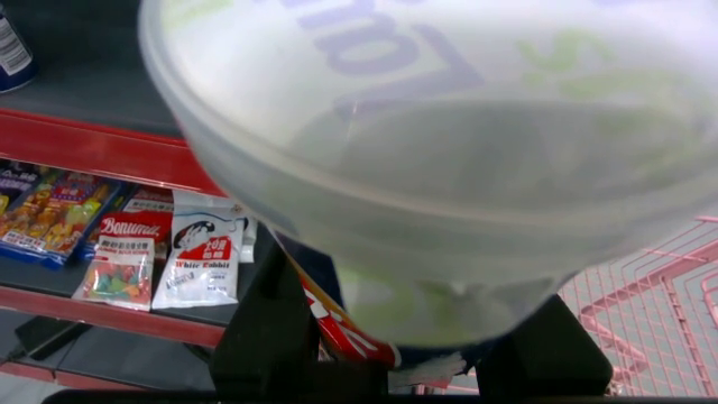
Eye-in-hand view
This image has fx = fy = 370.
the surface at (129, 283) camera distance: 0.61 metres
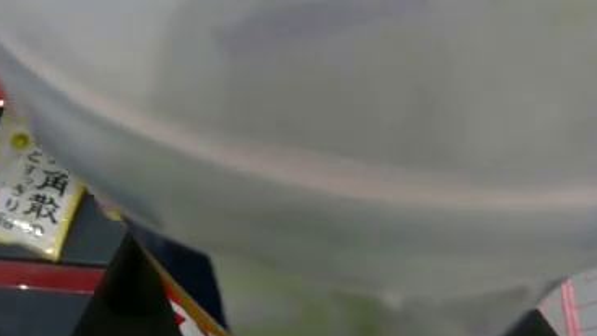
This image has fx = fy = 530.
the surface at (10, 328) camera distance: 0.94 metres
